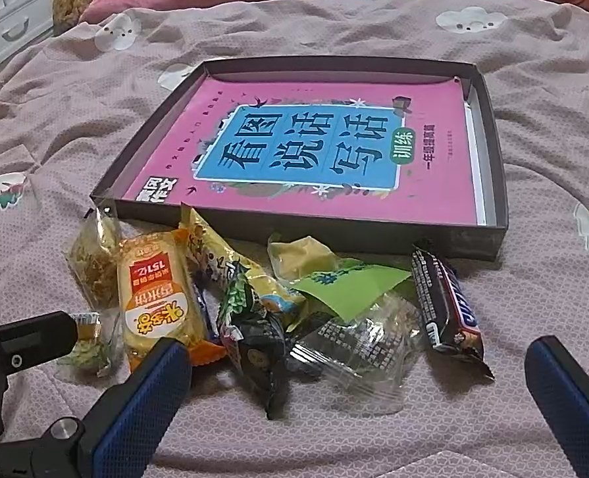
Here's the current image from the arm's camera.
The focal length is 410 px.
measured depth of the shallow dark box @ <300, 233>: 25.4 cm.
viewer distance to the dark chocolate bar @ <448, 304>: 19.4 cm.
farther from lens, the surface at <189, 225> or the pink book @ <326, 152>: The pink book @ <326, 152>.
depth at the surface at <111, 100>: 45.0 cm.
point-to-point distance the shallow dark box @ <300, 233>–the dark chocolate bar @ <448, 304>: 10.2 cm.
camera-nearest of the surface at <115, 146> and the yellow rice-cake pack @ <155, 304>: The yellow rice-cake pack @ <155, 304>.
